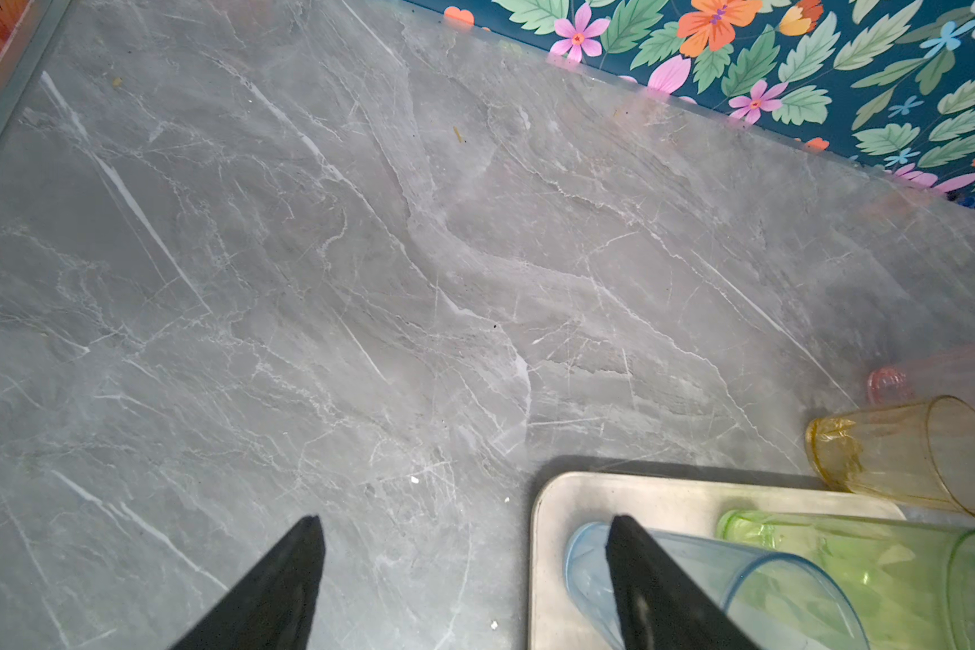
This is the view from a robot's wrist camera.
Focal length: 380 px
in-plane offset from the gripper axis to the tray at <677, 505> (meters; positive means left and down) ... (-0.17, 0.18)
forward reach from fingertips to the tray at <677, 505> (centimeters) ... 15
